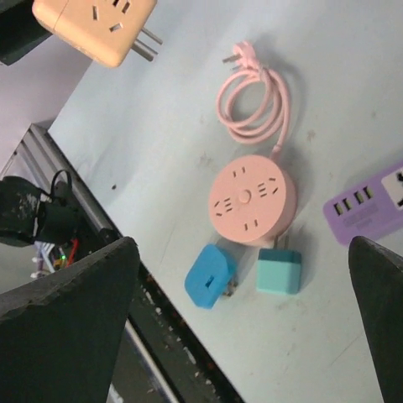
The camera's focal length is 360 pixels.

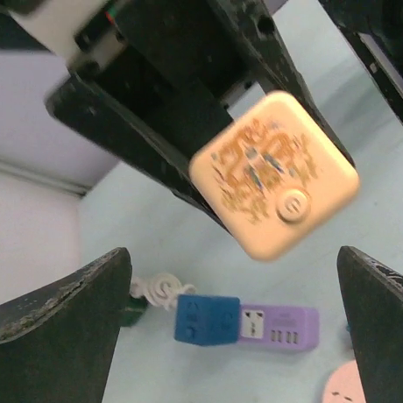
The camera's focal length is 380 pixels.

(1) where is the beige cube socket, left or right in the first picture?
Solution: left
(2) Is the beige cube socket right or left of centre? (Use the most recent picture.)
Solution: right
